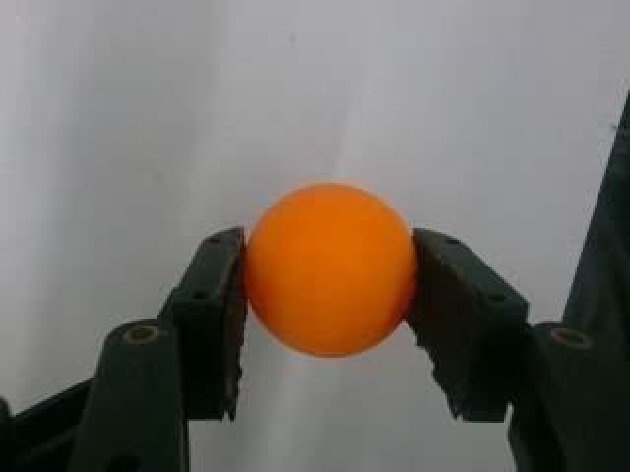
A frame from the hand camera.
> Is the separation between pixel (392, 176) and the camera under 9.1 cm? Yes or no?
no
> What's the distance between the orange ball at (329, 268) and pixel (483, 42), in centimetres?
Looks like 13.3 cm.
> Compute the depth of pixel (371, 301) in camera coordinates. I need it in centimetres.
That's 7.7 cm.
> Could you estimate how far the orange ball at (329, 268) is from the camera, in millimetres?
I'd estimate 75 mm.
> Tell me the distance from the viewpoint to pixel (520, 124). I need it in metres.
Roughly 0.169 m.
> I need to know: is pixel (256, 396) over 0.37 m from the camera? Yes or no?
no
